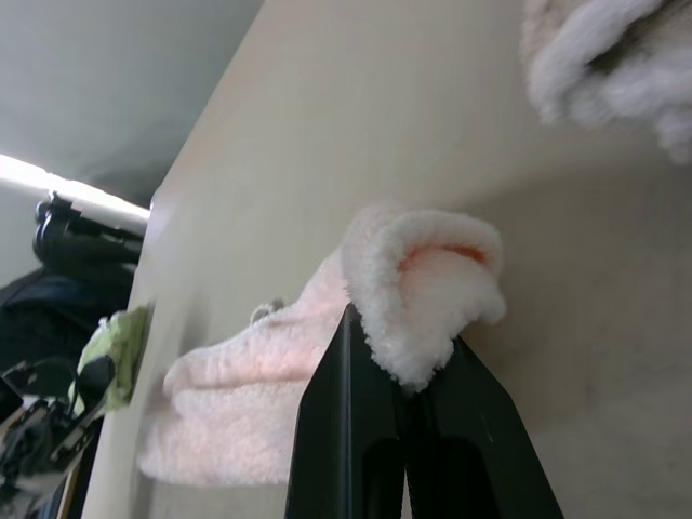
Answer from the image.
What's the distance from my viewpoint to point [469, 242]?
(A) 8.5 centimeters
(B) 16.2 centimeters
A
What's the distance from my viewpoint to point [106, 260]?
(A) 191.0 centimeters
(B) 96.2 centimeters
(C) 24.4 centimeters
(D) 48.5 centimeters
B
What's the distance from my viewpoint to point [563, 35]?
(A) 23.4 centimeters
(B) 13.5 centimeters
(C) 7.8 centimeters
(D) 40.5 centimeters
C
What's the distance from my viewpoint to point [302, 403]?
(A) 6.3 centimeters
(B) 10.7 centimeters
A
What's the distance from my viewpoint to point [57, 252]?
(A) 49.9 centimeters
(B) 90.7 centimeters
B
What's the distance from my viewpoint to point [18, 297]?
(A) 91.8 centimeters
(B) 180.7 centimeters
A
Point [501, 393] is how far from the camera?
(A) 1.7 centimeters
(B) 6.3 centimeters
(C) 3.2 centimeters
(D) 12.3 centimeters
B
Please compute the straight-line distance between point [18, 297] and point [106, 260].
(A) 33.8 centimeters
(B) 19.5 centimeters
B
